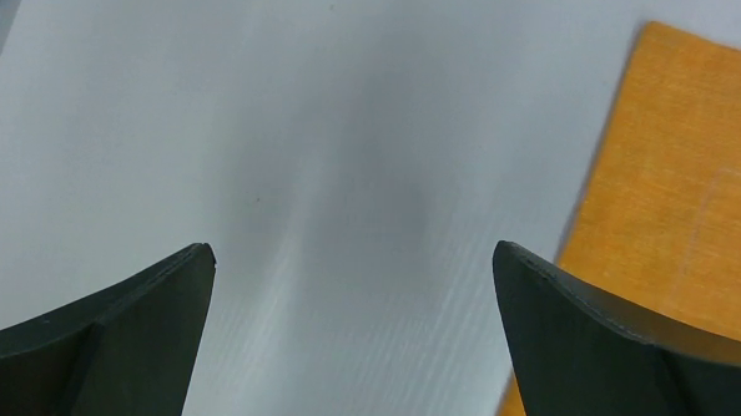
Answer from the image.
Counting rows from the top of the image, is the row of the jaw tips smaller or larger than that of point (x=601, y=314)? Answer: The row number is smaller for the jaw tips.
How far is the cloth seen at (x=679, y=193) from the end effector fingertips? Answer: Close to 136 mm.
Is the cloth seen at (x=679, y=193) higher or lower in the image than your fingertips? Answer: The cloth seen at (x=679, y=193) is higher in the image.
